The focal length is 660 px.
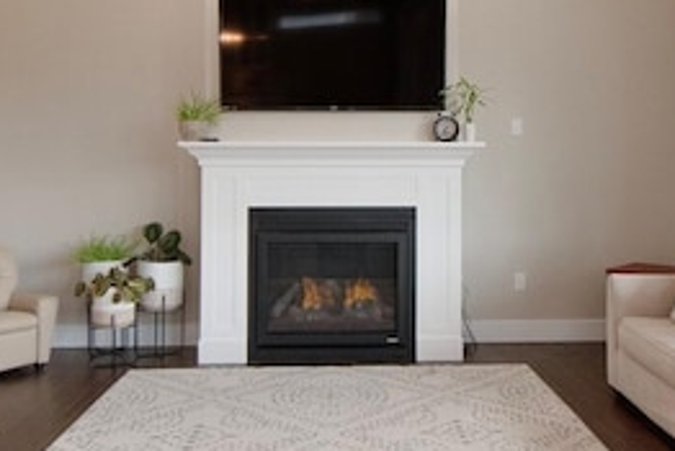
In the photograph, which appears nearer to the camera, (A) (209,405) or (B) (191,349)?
(A) (209,405)

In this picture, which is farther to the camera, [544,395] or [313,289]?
[313,289]

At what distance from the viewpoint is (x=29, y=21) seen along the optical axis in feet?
14.4

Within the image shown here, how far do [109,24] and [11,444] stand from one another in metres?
2.64

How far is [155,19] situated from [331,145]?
159cm

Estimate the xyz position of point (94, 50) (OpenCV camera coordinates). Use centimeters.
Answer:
(-160, -118, 437)

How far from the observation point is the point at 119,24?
434 centimetres

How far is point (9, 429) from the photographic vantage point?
3.16m

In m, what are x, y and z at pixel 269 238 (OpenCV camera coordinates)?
(-0.39, 0.05, 3.95)

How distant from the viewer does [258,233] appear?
3946 mm

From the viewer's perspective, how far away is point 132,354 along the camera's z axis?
429cm

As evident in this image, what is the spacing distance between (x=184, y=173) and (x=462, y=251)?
75.1 inches

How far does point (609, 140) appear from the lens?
4.35m

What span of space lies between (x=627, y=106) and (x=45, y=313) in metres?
3.93

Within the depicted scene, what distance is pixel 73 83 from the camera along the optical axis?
4.39m

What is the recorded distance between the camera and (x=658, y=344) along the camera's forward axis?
276cm

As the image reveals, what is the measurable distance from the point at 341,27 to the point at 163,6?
1286 millimetres

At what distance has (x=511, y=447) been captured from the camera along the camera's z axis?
2744 mm

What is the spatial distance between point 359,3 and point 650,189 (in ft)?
7.75

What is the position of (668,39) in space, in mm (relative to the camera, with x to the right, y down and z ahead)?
(2301, -1294, 4284)

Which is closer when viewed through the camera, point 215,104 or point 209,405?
point 209,405
